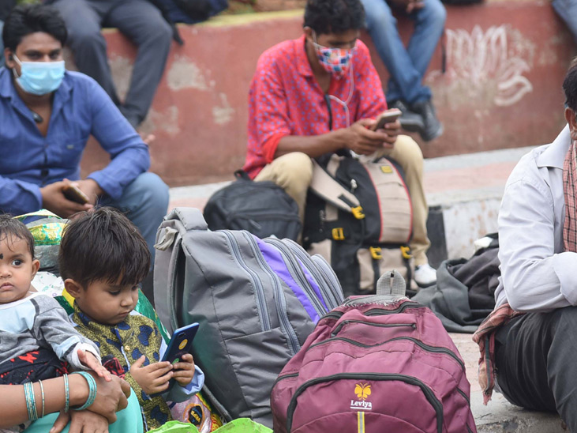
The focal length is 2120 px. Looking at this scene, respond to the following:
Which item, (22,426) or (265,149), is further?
(265,149)

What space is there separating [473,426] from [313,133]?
4632 millimetres

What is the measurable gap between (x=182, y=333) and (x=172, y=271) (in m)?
0.72

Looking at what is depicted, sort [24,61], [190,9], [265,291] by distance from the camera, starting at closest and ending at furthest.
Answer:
1. [265,291]
2. [24,61]
3. [190,9]

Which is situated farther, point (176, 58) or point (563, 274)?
point (176, 58)

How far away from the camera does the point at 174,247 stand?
659 cm

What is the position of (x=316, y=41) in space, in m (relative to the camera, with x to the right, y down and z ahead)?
(0.13, -0.82, 9.98)

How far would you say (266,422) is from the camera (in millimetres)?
6351

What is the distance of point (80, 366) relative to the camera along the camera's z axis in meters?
5.09

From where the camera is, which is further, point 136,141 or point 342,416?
point 136,141

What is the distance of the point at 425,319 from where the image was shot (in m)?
6.00

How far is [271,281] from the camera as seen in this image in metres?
6.51

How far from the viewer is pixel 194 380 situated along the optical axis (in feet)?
20.5

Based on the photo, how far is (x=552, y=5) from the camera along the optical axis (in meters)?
15.3

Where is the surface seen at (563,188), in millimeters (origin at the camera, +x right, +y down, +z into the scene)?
(814, -83, 6284)

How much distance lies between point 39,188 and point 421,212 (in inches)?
82.1

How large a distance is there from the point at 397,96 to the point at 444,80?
1027 mm

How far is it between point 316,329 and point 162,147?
712cm

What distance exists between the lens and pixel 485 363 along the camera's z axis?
21.7 feet

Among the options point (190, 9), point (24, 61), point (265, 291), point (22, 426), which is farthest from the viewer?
point (190, 9)

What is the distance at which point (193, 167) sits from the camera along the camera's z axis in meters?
13.3

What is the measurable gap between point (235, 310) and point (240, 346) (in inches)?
4.3

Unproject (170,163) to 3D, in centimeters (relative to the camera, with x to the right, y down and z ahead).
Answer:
(-73, -33, 1316)
